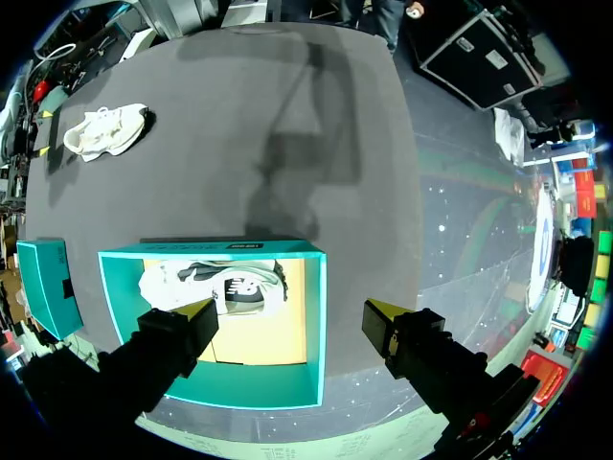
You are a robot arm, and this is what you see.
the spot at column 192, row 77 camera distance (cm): 33.9
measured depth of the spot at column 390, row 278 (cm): 41.8
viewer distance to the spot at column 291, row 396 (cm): 29.0
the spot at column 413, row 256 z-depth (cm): 42.4
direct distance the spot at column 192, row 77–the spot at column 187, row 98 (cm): 6.9
